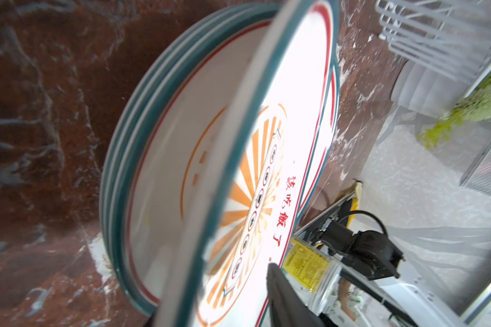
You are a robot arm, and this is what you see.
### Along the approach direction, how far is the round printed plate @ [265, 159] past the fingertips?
Roughly 45 mm

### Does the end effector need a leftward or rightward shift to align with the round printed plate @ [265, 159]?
Right

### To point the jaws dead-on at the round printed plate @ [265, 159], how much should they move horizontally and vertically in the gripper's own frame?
Right 22 mm, up 39 mm

